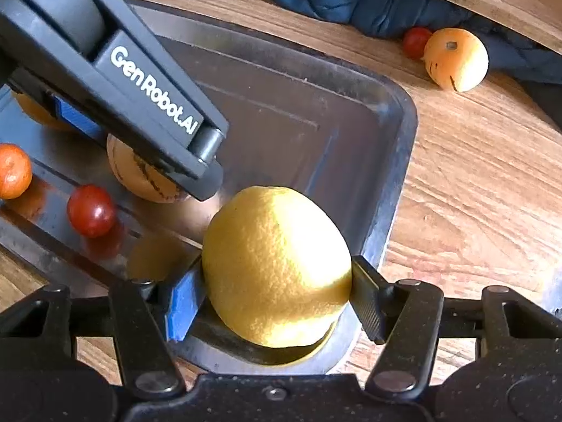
Question: Which way, left or right, would the lemon travel in the picture if someone kicked it straight at the orange persimmon-like fruit at [457, 58]?
Answer: Right.

Question: If an outpainting tool extended the scene outward past the lemon, away from the orange persimmon-like fruit at [457, 58], which border would grow, right or left?
Answer: Left.

Question: If the image is read out row by row starting from the top, is the lemon reached before the orange persimmon-like fruit at [457, 58]?
Answer: No.

Question: If the orange persimmon-like fruit at [457, 58] were moved to exactly where the lemon is, would it look bigger in the photo?
Answer: Yes.

Question: If the lemon were perfectly sharp in this shot, would any blur on the orange persimmon-like fruit at [457, 58] come from it being in front of the focus or behind the focus?
Answer: Behind the focus.

